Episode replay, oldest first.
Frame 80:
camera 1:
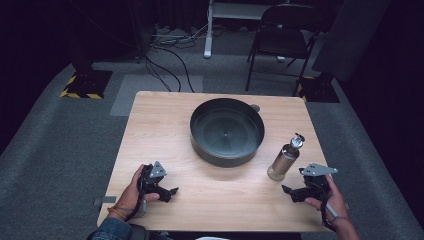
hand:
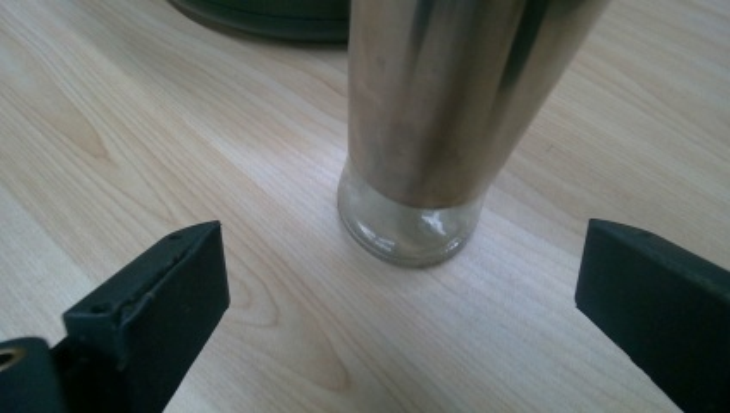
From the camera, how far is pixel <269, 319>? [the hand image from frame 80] It's roughly 14.8 cm from the lens.
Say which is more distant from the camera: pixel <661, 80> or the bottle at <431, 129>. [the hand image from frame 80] The more distant is pixel <661, 80>.
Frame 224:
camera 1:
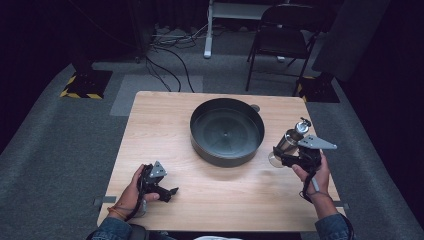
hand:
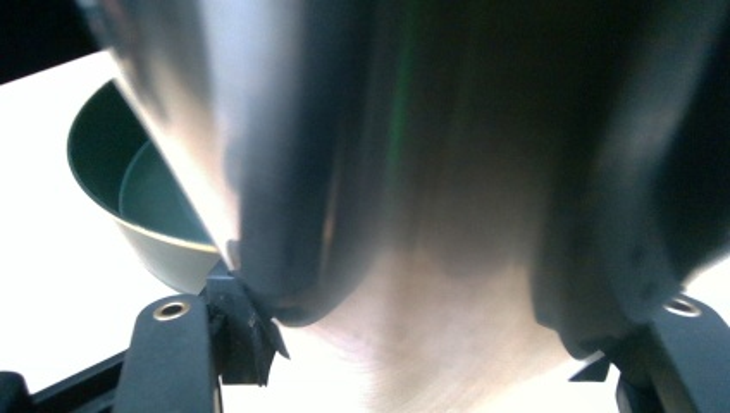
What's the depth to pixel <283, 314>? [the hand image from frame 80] It's about 14.9 cm away.
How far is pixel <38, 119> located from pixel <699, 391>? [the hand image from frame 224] It comes to 54.0 cm.
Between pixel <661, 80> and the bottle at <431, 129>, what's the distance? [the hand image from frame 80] About 21.7 cm, straight-line.
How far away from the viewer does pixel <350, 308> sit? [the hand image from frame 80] I'd estimate 15.1 cm.
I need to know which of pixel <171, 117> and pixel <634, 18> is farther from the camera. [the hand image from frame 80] Pixel <634, 18> is the farther one.
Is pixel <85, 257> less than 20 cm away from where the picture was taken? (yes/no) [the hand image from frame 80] Yes
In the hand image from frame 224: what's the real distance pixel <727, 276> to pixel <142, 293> They're about 42.3 cm apart.
